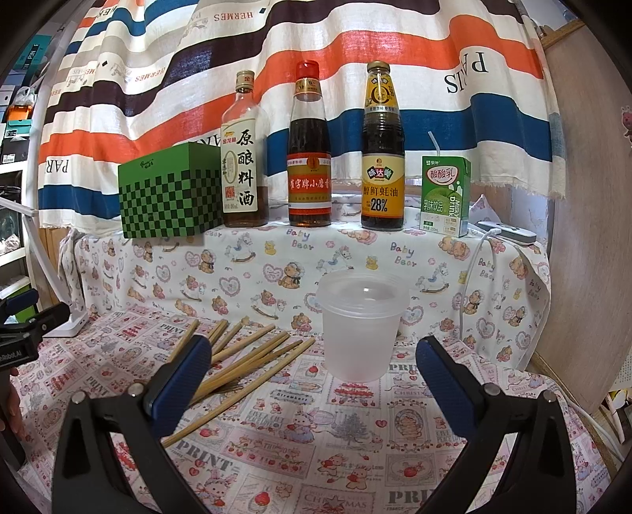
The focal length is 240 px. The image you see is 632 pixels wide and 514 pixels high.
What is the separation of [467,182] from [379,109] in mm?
147

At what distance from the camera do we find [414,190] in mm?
373

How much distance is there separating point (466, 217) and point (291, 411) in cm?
31.2

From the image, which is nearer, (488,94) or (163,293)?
(488,94)

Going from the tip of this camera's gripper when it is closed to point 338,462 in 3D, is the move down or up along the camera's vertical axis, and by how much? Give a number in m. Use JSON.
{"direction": "down", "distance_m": 0.116}

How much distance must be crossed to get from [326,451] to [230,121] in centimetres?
40.8

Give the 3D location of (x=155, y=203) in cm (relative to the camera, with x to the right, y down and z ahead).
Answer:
(-23.6, -9.4, 29.3)

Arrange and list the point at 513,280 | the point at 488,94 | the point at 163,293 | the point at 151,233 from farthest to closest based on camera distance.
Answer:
the point at 163,293 → the point at 151,233 → the point at 513,280 → the point at 488,94

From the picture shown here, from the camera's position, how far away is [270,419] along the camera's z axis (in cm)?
18.7

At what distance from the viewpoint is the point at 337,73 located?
0.277 metres

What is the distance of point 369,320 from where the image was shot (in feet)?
0.667

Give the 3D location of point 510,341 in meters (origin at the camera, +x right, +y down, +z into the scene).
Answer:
(0.327, 0.124, 0.292)

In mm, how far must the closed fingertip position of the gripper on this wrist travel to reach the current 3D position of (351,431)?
120

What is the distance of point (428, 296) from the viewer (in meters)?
0.294

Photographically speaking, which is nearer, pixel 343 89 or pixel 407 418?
pixel 407 418

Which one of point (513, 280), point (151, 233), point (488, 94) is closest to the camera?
point (488, 94)

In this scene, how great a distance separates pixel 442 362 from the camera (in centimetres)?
7.8

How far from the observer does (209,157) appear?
0.307 metres

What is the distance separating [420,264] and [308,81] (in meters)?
0.294

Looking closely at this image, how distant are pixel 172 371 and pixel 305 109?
34.0 centimetres

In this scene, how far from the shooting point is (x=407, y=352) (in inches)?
11.18

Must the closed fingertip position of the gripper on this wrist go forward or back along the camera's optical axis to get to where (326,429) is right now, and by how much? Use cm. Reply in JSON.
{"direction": "forward", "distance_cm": 4.8}

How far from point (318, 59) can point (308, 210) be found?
0.261 m

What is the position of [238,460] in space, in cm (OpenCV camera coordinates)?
(-6.0, 15.3, 13.9)

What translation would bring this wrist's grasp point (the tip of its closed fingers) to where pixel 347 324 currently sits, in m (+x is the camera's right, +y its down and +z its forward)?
(0.029, 0.015, 0.082)

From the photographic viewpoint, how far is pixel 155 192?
0.287 meters

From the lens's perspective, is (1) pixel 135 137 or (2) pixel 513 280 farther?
(1) pixel 135 137
